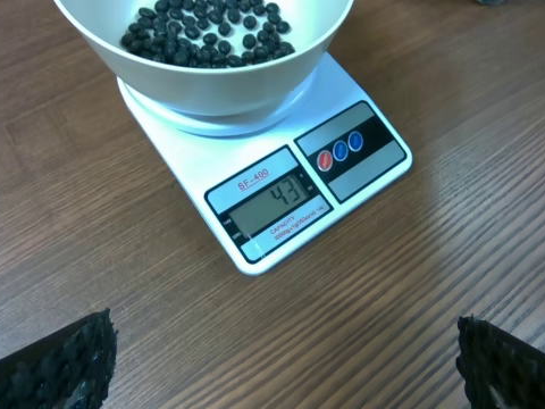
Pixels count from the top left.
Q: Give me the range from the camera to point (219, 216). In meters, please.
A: 0.235 m.
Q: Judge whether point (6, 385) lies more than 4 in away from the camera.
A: No.
